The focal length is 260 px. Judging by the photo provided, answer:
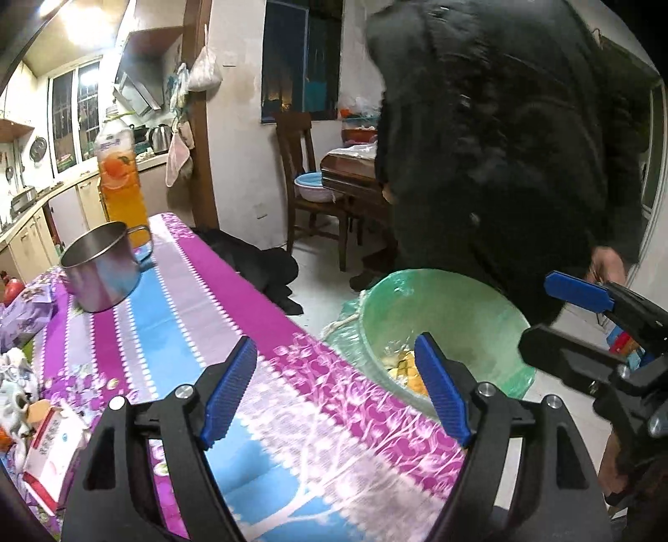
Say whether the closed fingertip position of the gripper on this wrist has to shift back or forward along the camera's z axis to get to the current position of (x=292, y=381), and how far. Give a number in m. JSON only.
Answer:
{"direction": "forward", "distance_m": 0.091}

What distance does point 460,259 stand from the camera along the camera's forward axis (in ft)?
1.14

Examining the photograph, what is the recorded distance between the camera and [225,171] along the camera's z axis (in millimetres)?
1252

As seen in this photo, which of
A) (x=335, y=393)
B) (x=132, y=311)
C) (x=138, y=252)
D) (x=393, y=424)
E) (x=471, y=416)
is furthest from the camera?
(x=138, y=252)

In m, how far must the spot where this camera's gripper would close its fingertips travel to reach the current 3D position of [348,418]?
0.11

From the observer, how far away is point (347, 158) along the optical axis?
3.285ft

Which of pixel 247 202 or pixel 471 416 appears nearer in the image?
pixel 471 416

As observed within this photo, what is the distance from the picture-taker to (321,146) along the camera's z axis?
5.739 feet

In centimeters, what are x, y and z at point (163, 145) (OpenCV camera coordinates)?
(-110.2, -82.6, 119.4)

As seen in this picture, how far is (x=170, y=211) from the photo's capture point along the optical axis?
131.2 cm

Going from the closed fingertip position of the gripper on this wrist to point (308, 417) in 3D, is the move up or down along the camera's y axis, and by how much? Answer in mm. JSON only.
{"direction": "down", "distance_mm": 86}

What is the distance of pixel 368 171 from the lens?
82.2 centimetres

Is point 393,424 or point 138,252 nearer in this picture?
point 393,424

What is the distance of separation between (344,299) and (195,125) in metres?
1.26

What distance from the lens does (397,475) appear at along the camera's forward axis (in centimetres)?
15.1

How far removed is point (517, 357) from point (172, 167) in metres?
1.56

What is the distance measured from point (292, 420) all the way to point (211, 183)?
4.516 ft

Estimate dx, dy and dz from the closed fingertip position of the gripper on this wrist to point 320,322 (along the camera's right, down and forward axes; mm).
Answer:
(-81, 203, 1153)

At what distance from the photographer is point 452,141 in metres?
0.25

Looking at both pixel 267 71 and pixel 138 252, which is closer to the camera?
pixel 138 252

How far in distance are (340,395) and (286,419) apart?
5.3 cm

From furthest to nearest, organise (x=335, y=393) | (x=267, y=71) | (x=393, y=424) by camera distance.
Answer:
(x=267, y=71) > (x=335, y=393) > (x=393, y=424)

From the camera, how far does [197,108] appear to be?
3.137ft

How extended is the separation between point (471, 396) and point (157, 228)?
63.4cm

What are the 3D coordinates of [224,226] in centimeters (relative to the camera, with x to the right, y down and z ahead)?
(-67.5, -29.8, 142.1)

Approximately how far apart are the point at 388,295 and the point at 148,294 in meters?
0.35

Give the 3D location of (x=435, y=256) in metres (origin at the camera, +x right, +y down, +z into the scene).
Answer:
(0.153, -0.030, 0.376)
